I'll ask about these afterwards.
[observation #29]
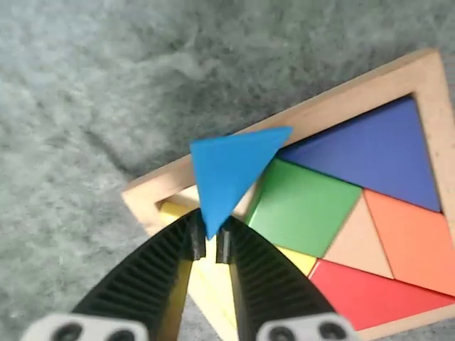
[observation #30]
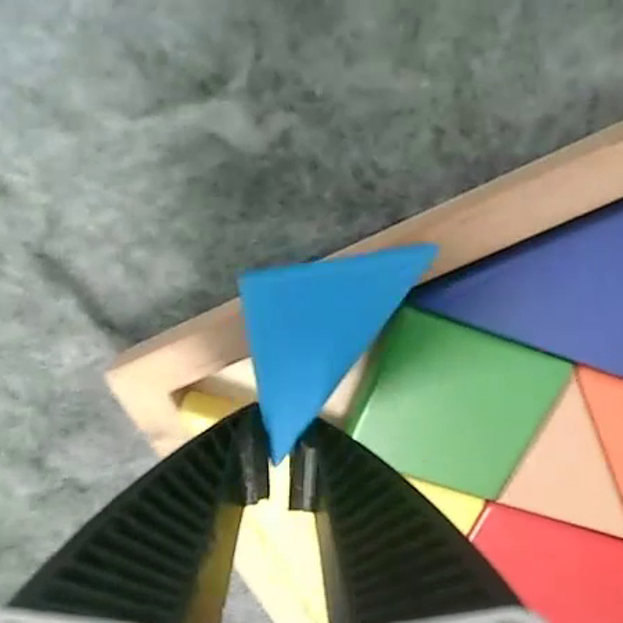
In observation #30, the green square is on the right.
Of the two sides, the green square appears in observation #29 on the right.
